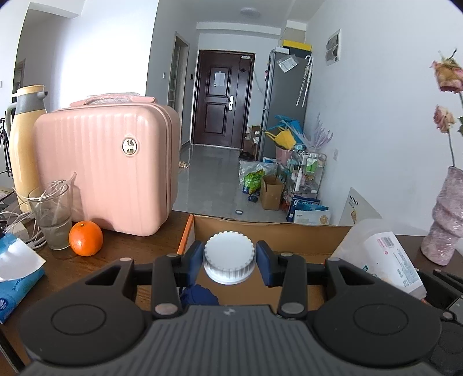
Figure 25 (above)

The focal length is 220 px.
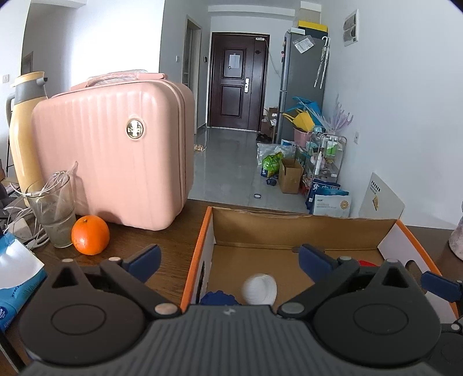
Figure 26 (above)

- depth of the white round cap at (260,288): 25 centimetres
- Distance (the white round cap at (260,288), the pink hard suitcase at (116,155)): 26 centimetres
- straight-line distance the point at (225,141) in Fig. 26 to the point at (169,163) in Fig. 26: 348 centimetres
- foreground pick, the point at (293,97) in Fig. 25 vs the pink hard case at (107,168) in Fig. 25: the pink hard case at (107,168) in Fig. 25
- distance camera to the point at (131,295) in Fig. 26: 6 centimetres
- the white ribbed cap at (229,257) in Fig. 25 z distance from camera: 14 centimetres
